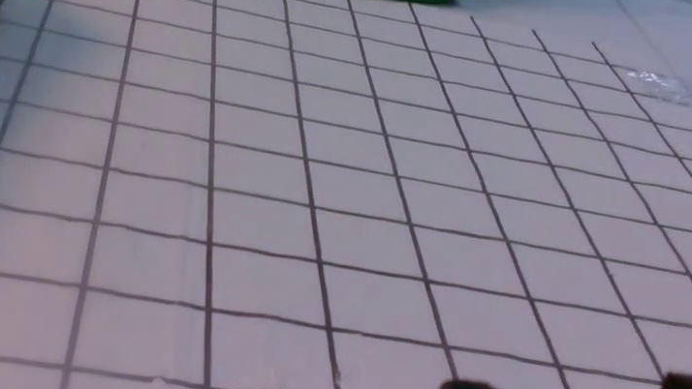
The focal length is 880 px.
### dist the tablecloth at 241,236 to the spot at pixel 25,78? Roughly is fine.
Around 14 centimetres

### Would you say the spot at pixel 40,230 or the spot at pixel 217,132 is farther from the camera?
The spot at pixel 217,132

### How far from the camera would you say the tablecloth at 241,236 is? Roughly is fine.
Around 37 centimetres

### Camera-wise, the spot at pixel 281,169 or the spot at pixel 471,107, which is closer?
The spot at pixel 281,169

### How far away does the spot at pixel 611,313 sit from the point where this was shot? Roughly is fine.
Around 41 centimetres

